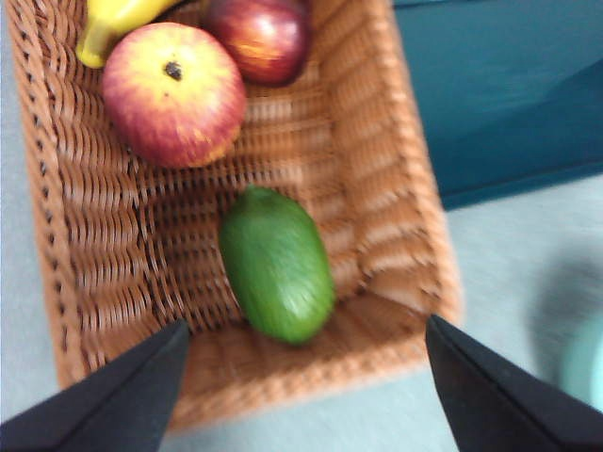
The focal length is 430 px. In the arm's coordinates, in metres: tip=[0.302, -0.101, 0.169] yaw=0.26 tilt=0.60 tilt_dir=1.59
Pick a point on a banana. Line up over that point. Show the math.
Banana: at (111, 18)
Going straight down, the gripper lands at: (282, 326)
Offset right in the image ≈ -0.092 m
Offset up in the image ≈ 0.160 m
Image right, in the arm's axes = (cos(yaw), sin(yaw)) = (cos(0.26), sin(0.26)) = (0.966, 0.257)
Image up, in the arm's axes = (-sin(yaw), cos(yaw)) = (-0.257, 0.966)
Move = offset right × image right + offset up × image up = -0.092 × (0.966, 0.257) + 0.160 × (-0.257, 0.966) = (-0.130, 0.131) m
Goal = tip + move = (0.302, -0.101) + (-0.130, 0.131) = (0.172, 0.030) m
Length of the move = √((-0.130)² + 0.131²) = 0.185 m
Lined up before the move (within 0.02 m)? 0.185 ≥ 0.02, so no
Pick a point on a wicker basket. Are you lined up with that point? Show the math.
Wicker basket: at (126, 226)
Going straight down, the gripper lands at: (282, 326)
Offset right in the image ≈ -0.085 m
Offset up in the image ≈ 0.056 m
Image right, in the arm's axes = (cos(yaw), sin(yaw)) = (cos(0.26), sin(0.26)) = (0.966, 0.257)
Image up, in the arm's axes = (-sin(yaw), cos(yaw)) = (-0.257, 0.966)
Move = offset right × image right + offset up × image up = -0.085 × (0.966, 0.257) + 0.056 × (-0.257, 0.966) = (-0.097, 0.032) m
Goal = tip + move = (0.302, -0.101) + (-0.097, 0.032) = (0.205, -0.069) m
Length of the move = √((-0.097)² + 0.032²) = 0.102 m
Lined up (within 0.02 m)? 0.102 ≥ 0.02, so no
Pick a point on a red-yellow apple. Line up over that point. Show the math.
Red-yellow apple: at (172, 84)
Going straight down, the gripper lands at: (282, 326)
Offset right in the image ≈ -0.055 m
Offset up in the image ≈ 0.110 m
Image right, in the arm's axes = (cos(yaw), sin(yaw)) = (cos(0.26), sin(0.26)) = (0.966, 0.257)
Image up, in the arm's axes = (-sin(yaw), cos(yaw)) = (-0.257, 0.966)
Move = offset right × image right + offset up × image up = -0.055 × (0.966, 0.257) + 0.110 × (-0.257, 0.966) = (-0.081, 0.092) m
Goal = tip + move = (0.302, -0.101) + (-0.081, 0.092) = (0.221, -0.009) m
Length of the move = √((-0.081)² + 0.092²) = 0.123 m
Lined up before the move (within 0.02 m)? 0.123 ≥ 0.02, so no
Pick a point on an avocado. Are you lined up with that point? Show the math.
Avocado: at (273, 251)
Going straight down, the gripper lands at: (282, 326)
Offset right in the image ≈ -0.006 m
Offset up in the image ≈ 0.036 m
Image right, in the arm's axes = (cos(yaw), sin(yaw)) = (cos(0.26), sin(0.26)) = (0.966, 0.257)
Image up, in the arm's axes = (-sin(yaw), cos(yaw)) = (-0.257, 0.966)
Move = offset right × image right + offset up × image up = -0.006 × (0.966, 0.257) + 0.036 × (-0.257, 0.966) = (-0.015, 0.033) m
Goal = tip + move = (0.302, -0.101) + (-0.015, 0.033) = (0.287, -0.068) m
Length of the move = √((-0.015)² + 0.033²) = 0.036 m
Lined up (within 0.02 m)? 0.036 ≥ 0.02, so no
